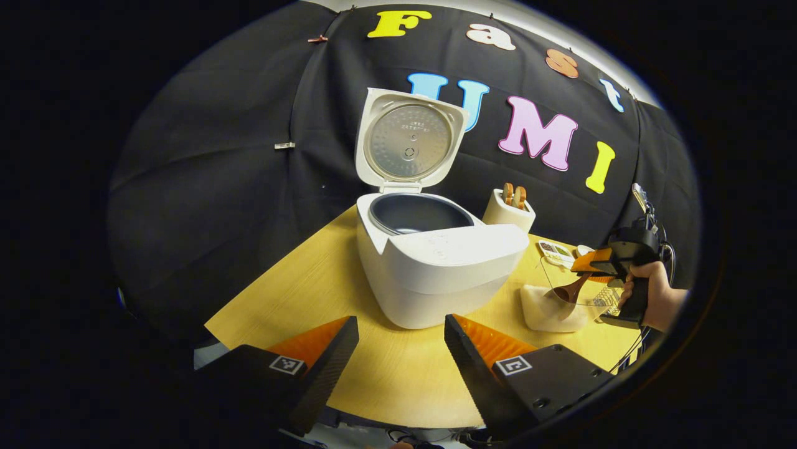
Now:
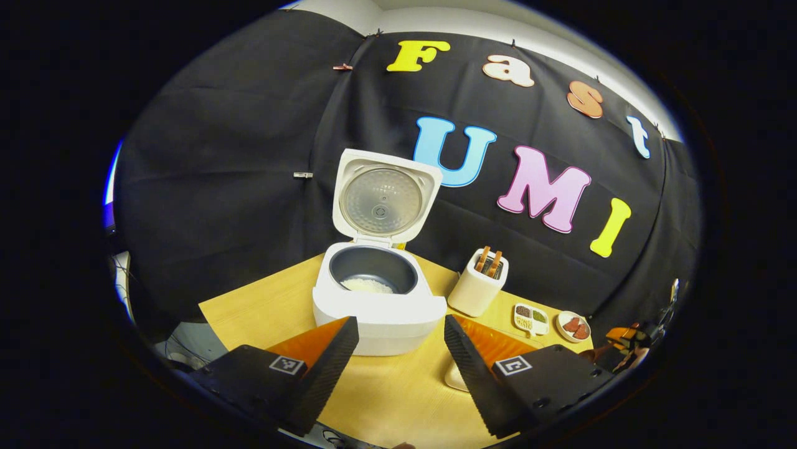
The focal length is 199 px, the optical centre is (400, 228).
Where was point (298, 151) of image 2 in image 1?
[276, 122]
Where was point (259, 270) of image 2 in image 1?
[256, 263]
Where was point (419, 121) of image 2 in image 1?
[411, 77]
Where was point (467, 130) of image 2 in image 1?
[460, 83]
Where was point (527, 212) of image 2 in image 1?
[527, 153]
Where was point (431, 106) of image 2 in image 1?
[421, 64]
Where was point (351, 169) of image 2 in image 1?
[379, 106]
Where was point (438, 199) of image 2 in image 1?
hidden
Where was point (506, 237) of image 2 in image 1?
[511, 178]
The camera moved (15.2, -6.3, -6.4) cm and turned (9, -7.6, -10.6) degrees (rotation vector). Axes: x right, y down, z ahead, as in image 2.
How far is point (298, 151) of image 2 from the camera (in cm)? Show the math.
Match in image 1: (276, 122)
Lens distortion: too large to triangulate
Depth by eye ≈ 79.6 cm
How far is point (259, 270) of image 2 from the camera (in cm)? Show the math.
Match in image 1: (256, 263)
Lens distortion: too large to triangulate
Depth by eye ≈ 83.4 cm
